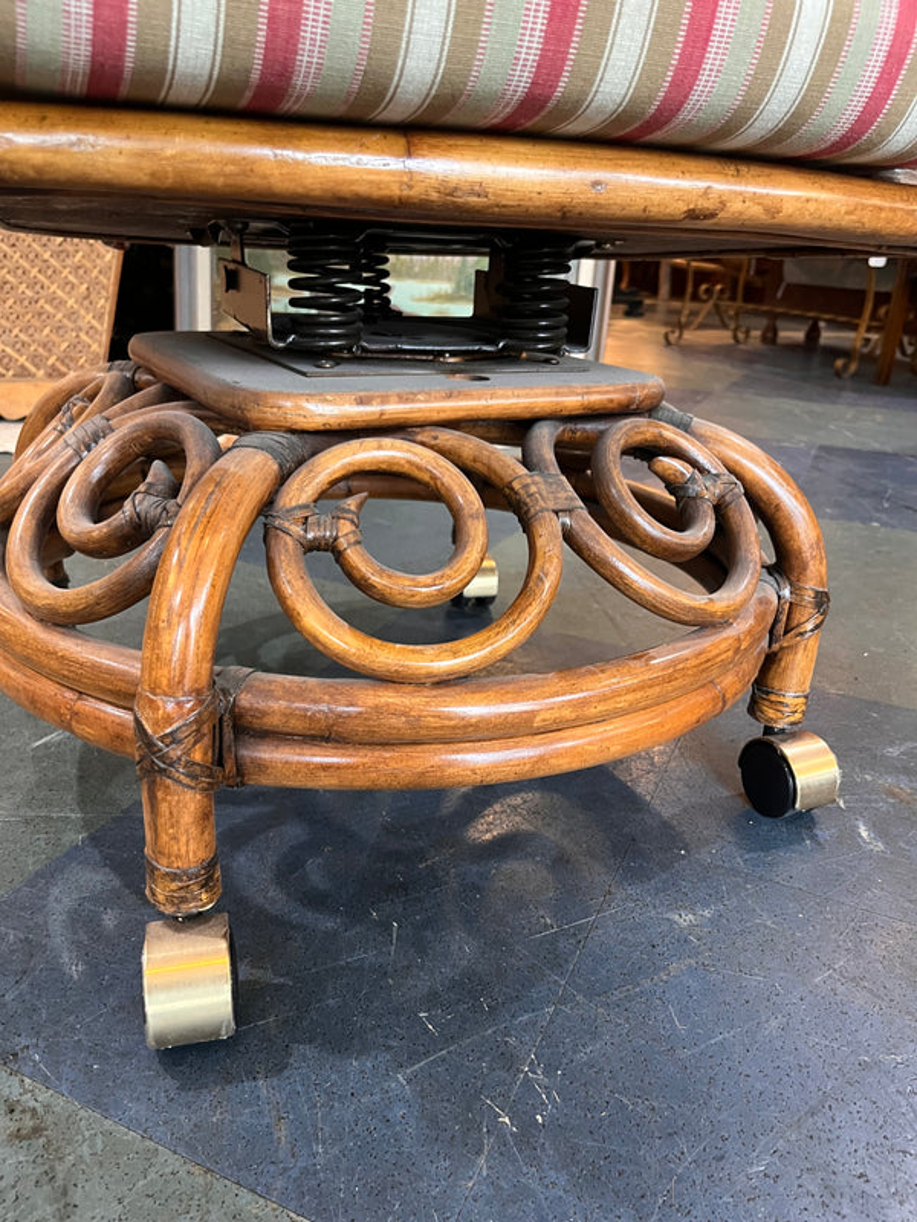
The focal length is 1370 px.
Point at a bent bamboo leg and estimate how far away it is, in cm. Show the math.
Location: (190, 682)
Opposite edges: (162, 911), (226, 452)
Apparent span = √((226 - 162)² + (911 - 452)²) = 463 px
Physical span ≈ 22.2 cm
Distance from the camera = focal length · physical span / apparent span = 1370 · 22.2 / 463 = 65.7 cm
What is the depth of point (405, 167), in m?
0.610
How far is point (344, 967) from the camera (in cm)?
74.0
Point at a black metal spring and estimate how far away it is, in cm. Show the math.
Location: (326, 289)
Opposite edges: (318, 232), (335, 352)
Apparent span = √((335 - 318)² + (352 - 232)²) = 121 px
Physical span ≈ 7.1 cm
Distance from the camera = focal length · physical span / apparent span = 1370 · 7.1 / 121 = 80.4 cm
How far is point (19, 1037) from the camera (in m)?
0.685
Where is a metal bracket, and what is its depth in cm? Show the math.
Location: (249, 301)
Opposite edges: (225, 260), (278, 349)
Apparent span = √((278 - 225)² + (349 - 260)²) = 104 px
Physical span ≈ 6.4 cm
Distance from the camera = focal length · physical span / apparent span = 1370 · 6.4 / 104 = 84.3 cm
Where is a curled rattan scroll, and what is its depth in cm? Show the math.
Location: (393, 585)
Opposite edges: (268, 539), (558, 570)
Apparent span = √((558 - 268)² + (570 - 539)²) = 292 px
Physical span ≈ 14.6 cm
Distance from the camera = focal length · physical span / apparent span = 1370 · 14.6 / 292 = 68.5 cm
